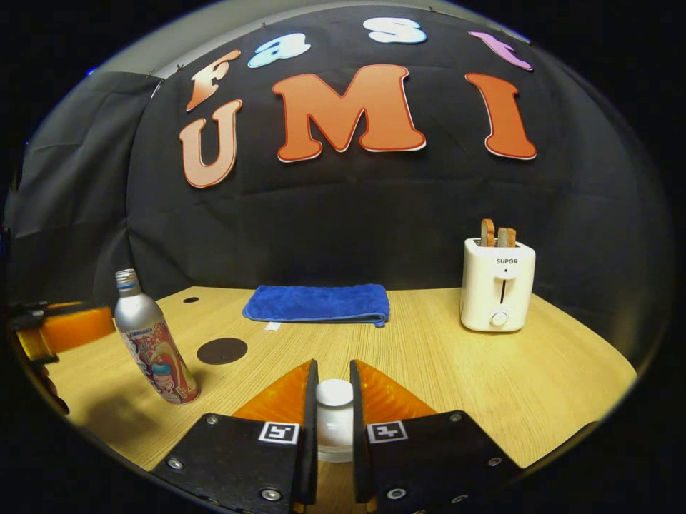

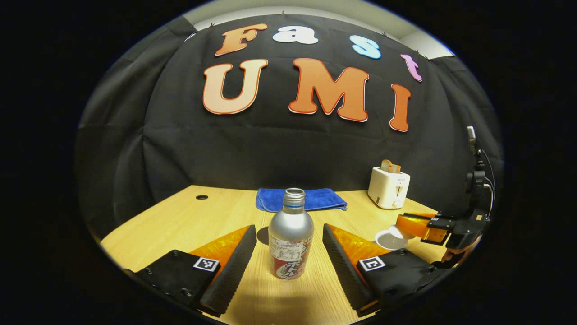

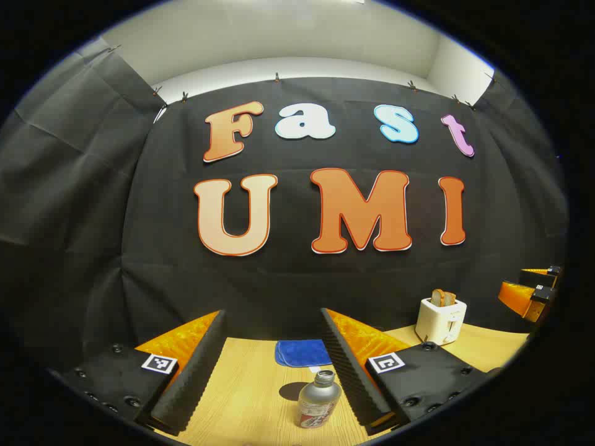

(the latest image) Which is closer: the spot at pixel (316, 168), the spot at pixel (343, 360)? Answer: The spot at pixel (343, 360).
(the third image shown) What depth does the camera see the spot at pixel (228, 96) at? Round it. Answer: 76 cm.
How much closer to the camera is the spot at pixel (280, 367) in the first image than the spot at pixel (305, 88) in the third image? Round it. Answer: 47 cm.
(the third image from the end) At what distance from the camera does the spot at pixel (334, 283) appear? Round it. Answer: 61 cm.
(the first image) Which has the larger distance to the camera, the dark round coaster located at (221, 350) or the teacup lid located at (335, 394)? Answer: The dark round coaster.
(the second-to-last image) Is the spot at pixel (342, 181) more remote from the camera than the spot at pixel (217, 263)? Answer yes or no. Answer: Yes.
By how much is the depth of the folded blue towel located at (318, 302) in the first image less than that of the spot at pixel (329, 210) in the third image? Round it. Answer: 8 cm.
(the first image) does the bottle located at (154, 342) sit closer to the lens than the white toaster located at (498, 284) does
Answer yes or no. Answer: Yes.
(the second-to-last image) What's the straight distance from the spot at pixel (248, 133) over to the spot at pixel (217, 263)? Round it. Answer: 51 cm.
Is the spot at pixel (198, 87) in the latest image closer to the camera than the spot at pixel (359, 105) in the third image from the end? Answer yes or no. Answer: No.
